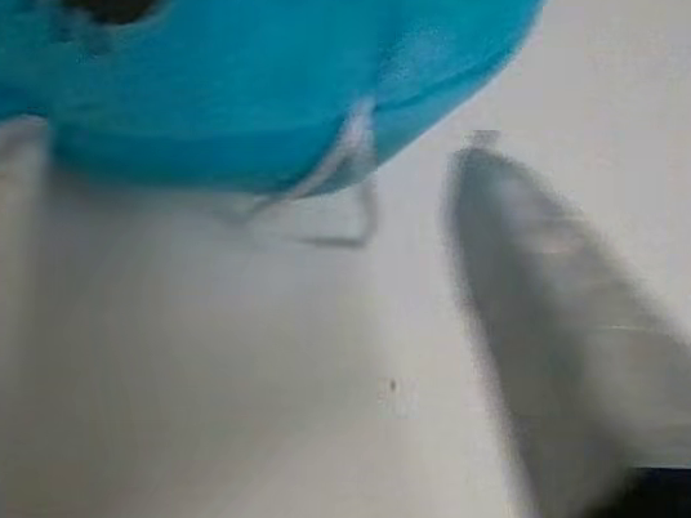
Q1. What depth does the camera see the spot at column 661, row 101 at in centimeters?
A1. 26.4 centimeters

Q2. The spot at column 686, row 83 and the spot at column 438, row 281: distance in centimeters?
A2. 13.0 centimeters

Q3. Which is nearer to us in this shot, the spot at column 476, row 54 or the spot at column 466, row 501?
A3. The spot at column 476, row 54

Q4. For my depth test, please say which of the spot at column 686, row 83 and the spot at column 512, row 125 is the farther object.
A4. The spot at column 686, row 83

